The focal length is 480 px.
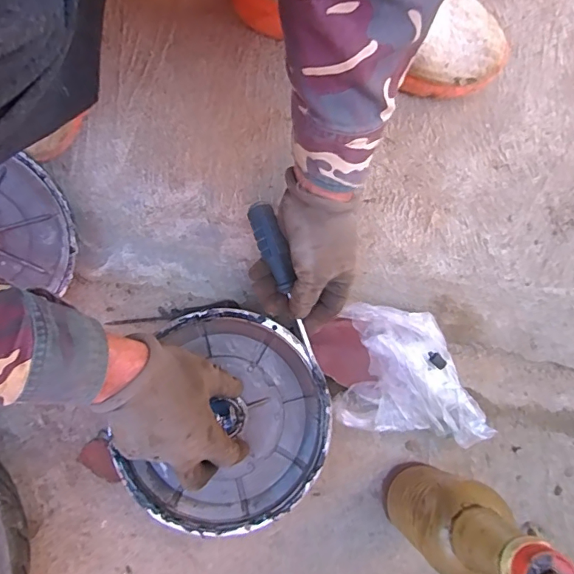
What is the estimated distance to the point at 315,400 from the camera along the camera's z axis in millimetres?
490

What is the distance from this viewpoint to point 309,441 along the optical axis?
486 mm

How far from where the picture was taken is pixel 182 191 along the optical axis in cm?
52.3

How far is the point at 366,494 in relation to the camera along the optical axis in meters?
0.53

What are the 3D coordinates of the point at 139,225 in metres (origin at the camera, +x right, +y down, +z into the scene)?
(-0.165, -0.068, 0.531)

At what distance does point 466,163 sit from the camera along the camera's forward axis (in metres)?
0.51

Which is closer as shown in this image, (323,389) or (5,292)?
(5,292)

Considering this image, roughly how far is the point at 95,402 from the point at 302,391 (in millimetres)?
207

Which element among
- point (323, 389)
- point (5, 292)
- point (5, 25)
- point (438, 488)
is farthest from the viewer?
point (323, 389)

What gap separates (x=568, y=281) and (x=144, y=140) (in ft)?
1.60

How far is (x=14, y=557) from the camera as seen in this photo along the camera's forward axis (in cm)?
44.1

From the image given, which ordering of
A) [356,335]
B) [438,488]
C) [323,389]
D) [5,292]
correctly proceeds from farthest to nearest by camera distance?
1. [356,335]
2. [323,389]
3. [438,488]
4. [5,292]

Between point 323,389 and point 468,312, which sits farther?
point 468,312

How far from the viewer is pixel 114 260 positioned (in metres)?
0.54

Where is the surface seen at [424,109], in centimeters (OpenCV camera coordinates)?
(14.7, -19.0, 50.9)

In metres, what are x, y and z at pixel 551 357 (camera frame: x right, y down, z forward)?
(0.303, 0.081, 0.543)

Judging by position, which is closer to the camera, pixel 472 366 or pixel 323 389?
pixel 323 389

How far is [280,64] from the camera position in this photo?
504 millimetres

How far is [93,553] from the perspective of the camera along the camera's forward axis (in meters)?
0.51

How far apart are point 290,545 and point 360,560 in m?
0.08

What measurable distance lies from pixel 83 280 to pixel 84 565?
30.6 cm

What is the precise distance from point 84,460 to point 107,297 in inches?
7.11

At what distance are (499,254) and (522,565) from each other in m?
0.34
